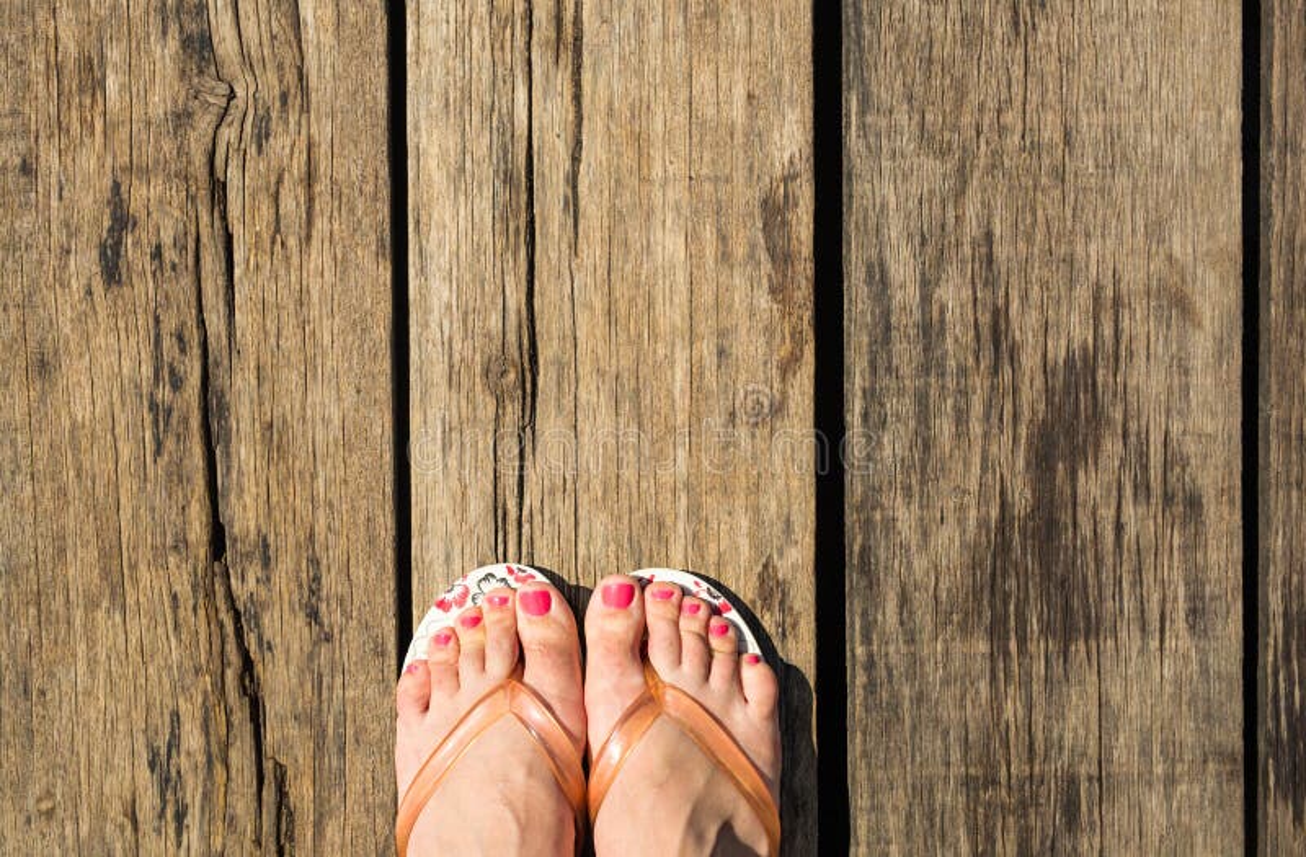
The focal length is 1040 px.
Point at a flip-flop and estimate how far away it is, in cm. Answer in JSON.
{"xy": [487, 707], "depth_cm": 54.9}
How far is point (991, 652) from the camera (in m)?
0.54
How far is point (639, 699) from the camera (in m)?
0.55
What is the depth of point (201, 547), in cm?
54.4
